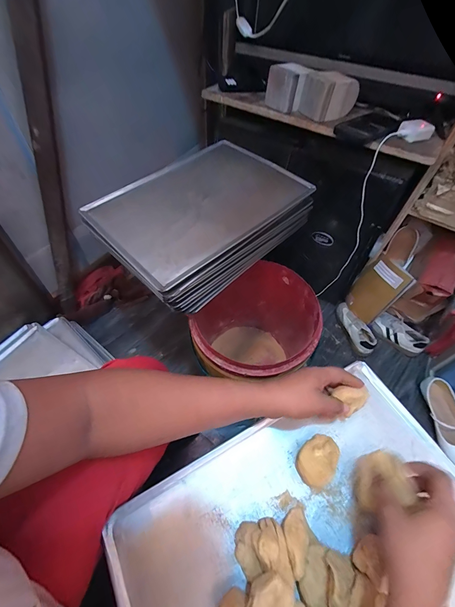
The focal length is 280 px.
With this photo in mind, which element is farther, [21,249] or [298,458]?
[21,249]

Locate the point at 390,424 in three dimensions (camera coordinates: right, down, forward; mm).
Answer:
(248, 184, 425)

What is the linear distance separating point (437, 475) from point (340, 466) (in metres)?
0.124

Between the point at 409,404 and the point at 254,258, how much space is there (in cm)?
63.5

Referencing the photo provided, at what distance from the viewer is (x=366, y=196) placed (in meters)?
0.689

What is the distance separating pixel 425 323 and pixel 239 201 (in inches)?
29.46

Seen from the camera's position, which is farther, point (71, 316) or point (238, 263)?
point (71, 316)

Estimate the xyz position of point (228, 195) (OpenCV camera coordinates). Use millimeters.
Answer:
(2, -251, 650)

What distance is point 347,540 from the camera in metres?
0.357

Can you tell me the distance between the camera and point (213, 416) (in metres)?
0.336

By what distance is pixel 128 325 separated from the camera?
977 mm

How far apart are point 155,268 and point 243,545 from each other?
16.98 inches

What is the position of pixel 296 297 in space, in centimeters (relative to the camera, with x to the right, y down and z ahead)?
(17.5, -1.5, 71.1)

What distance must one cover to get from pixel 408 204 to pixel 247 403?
708 millimetres

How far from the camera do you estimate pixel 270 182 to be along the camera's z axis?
64.7 centimetres

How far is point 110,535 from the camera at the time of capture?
36.1 cm

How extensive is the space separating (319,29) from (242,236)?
74.8 cm

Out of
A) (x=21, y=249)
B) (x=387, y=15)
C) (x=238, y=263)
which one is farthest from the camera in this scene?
(x=387, y=15)

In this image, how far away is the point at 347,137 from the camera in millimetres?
600

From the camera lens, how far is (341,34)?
2.891 feet

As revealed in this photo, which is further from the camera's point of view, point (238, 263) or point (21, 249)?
point (21, 249)

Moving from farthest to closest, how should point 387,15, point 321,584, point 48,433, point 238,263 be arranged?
point 387,15
point 238,263
point 321,584
point 48,433

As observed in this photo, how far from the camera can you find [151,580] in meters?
0.337
